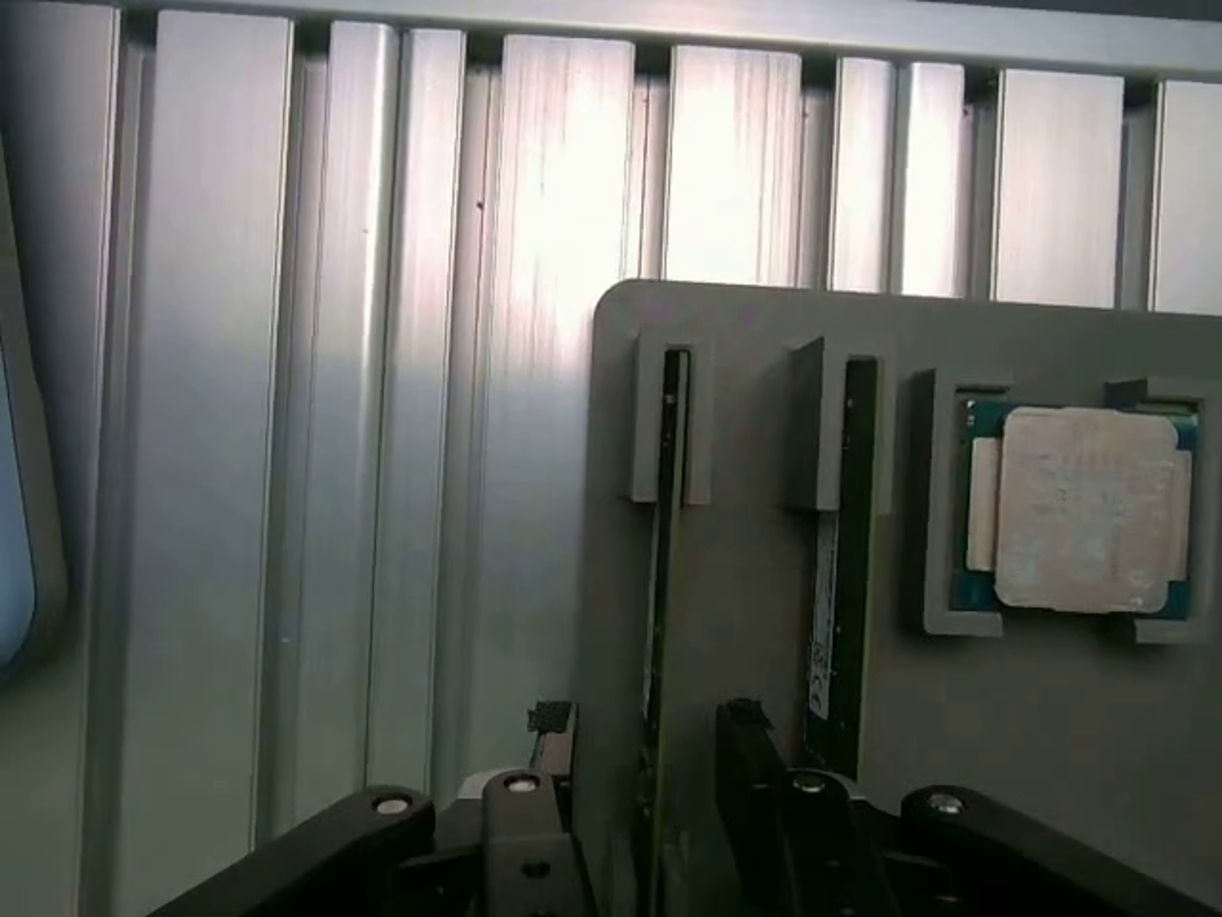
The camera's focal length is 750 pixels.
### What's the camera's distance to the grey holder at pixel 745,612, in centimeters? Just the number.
16.9

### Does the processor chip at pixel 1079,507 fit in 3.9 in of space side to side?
yes

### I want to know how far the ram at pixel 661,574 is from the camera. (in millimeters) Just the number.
156

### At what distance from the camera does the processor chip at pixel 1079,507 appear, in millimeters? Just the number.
159

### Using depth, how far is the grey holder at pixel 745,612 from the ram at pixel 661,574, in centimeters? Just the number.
2.6

